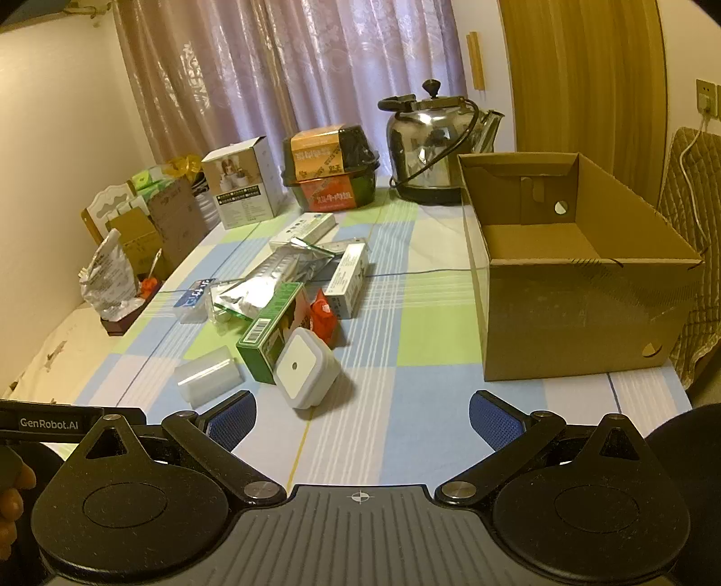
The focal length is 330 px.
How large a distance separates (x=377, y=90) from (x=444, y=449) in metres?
1.606

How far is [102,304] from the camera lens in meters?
1.013

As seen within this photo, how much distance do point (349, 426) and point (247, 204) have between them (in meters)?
0.600

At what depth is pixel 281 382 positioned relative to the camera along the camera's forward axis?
0.319 m

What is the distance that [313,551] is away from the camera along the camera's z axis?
42 millimetres

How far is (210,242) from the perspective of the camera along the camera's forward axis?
71.5cm

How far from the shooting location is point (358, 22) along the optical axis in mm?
1132

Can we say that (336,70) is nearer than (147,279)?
No

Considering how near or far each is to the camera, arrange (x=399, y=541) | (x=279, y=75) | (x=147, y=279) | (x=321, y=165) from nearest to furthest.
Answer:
(x=399, y=541) < (x=321, y=165) < (x=147, y=279) < (x=279, y=75)

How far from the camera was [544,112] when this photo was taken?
0.627 metres

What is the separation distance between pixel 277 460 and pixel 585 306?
291mm

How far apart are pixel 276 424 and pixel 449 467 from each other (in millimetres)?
166

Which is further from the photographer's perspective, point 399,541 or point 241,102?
point 241,102

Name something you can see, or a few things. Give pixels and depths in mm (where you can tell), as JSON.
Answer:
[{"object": "silver foil pouch", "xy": [266, 282], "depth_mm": 415}, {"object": "red packet", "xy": [323, 316], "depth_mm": 364}, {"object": "white square night light", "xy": [305, 368], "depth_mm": 298}, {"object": "open cardboard box", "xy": [581, 311], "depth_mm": 225}, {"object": "blue-labelled clear case", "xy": [195, 300]}, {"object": "clear plastic tub", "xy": [207, 377]}]

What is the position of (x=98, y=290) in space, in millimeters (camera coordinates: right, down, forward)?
(-999, -82, 1007)

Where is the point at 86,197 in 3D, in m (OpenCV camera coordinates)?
(-1.515, -0.636, 1.328)

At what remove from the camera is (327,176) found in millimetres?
620

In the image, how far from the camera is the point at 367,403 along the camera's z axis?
12.16 inches
